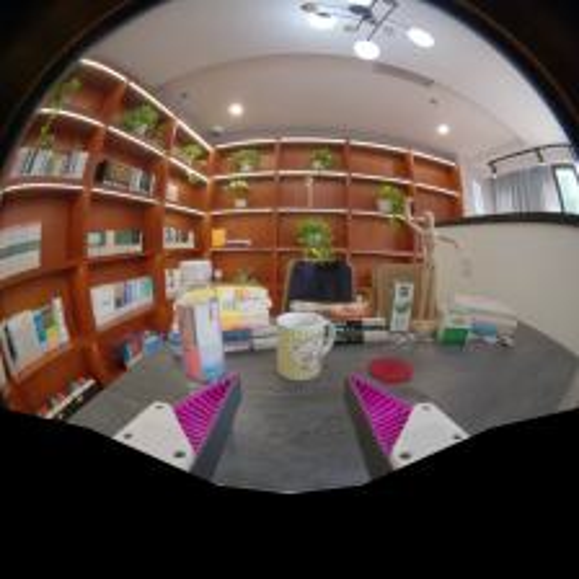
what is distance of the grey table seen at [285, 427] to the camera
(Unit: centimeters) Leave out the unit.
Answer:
23.9
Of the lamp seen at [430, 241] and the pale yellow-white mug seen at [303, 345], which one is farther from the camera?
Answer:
lamp
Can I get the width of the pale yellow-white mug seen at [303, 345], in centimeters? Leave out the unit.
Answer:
8.1
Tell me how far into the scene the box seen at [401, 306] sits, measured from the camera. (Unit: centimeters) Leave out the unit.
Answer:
54.0
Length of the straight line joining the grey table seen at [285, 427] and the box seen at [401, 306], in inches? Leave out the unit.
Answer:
17.3
